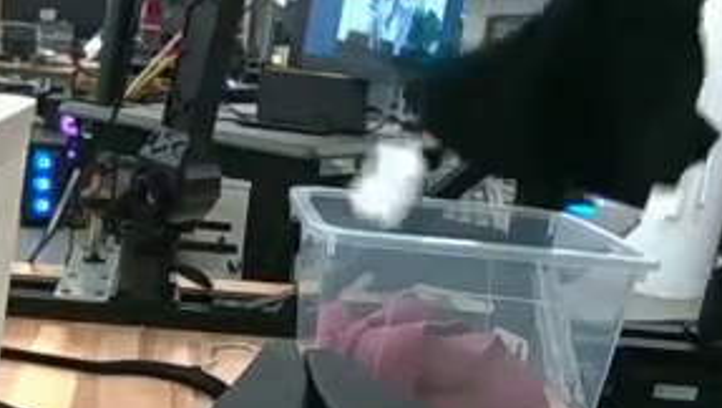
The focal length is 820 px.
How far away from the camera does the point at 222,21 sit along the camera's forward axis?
680 mm

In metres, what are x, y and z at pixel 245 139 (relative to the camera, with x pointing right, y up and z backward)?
(-0.163, 0.088, -1.119)

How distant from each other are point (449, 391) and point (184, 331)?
0.811 feet

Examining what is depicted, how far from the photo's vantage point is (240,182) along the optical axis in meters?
1.115

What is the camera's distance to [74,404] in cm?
54.5

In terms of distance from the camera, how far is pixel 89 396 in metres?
0.561

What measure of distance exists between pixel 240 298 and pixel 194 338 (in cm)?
10.9

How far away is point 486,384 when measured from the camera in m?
0.606

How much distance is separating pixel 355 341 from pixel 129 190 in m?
0.261

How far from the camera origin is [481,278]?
59.8 centimetres

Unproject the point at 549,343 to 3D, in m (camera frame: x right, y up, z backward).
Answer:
(0.133, -0.102, -0.617)

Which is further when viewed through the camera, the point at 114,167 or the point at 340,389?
the point at 114,167

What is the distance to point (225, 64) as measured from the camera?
2.291 feet

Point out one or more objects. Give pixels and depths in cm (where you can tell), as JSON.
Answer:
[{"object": "clear bin", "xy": [562, 255]}, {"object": "maroon cloth", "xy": [423, 336], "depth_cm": 58.9}]

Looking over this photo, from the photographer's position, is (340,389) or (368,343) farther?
(368,343)

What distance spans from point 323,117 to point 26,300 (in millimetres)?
660

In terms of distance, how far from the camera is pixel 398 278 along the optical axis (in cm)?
58.9
